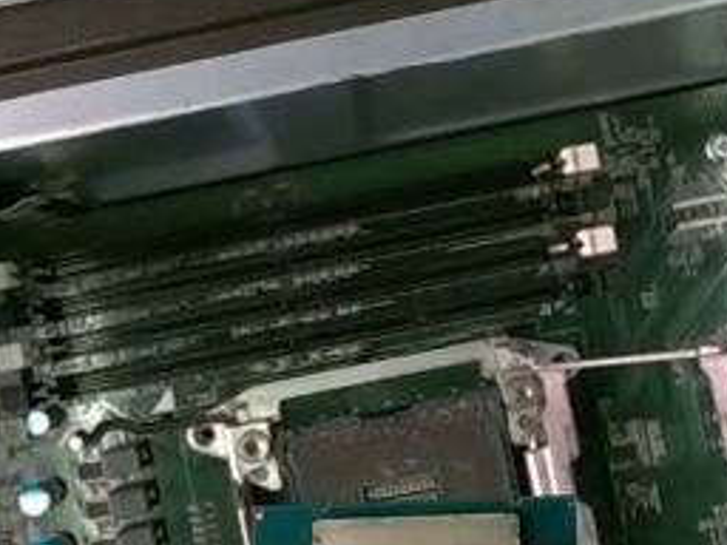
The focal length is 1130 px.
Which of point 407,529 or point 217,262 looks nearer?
point 407,529

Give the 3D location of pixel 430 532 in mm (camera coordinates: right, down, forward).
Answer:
(9, 36, 156)

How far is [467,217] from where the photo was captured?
0.29m

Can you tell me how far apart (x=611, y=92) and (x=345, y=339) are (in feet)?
0.30

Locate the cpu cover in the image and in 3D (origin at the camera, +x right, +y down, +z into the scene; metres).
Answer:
(677, 469), at (0.081, 0.051, 0.291)

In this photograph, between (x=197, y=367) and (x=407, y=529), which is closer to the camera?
(x=407, y=529)

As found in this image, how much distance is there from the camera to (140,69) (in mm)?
145

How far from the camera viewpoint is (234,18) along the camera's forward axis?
0.14 m

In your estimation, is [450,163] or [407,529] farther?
[450,163]

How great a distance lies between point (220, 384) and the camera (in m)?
0.29

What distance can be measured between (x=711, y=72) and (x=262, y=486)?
15.5 centimetres

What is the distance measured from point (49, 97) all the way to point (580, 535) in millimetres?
186

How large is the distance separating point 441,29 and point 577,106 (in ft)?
0.50

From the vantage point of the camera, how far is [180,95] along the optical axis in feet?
0.47

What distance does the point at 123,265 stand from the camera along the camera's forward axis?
29.3 centimetres

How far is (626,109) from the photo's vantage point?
29.3 centimetres

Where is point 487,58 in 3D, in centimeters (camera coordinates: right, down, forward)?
(1.7, -2.9, 15.0)

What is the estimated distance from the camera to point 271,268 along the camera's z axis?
0.29 metres
